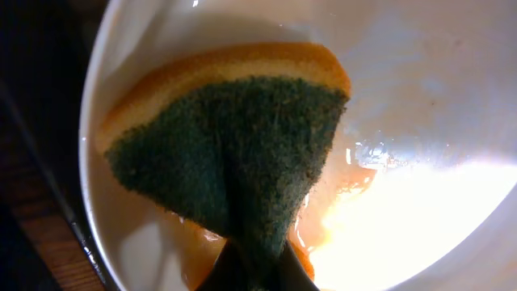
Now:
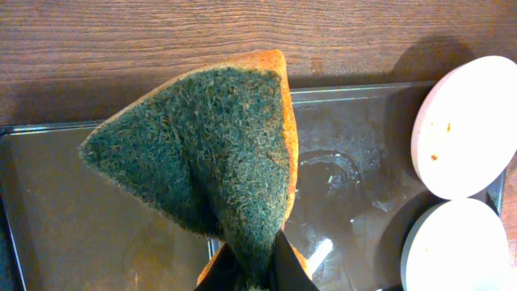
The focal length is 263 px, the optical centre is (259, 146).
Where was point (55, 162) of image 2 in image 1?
out of view
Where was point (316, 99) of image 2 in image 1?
out of view
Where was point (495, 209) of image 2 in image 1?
out of view
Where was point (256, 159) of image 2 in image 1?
moved
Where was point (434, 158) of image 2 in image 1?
out of view
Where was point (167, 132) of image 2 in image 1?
moved
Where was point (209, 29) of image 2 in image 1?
out of view
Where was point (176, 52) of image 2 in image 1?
out of view
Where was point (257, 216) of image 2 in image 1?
moved
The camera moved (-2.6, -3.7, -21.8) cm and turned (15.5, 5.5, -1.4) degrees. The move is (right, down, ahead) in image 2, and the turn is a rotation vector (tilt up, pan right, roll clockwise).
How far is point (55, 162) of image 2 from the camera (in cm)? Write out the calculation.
Same point in image 1: out of view, so can't triangulate
Depth ≈ 23.7 cm
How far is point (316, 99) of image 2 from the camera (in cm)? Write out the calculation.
Same point in image 1: out of view, so can't triangulate
Depth ≈ 29.9 cm
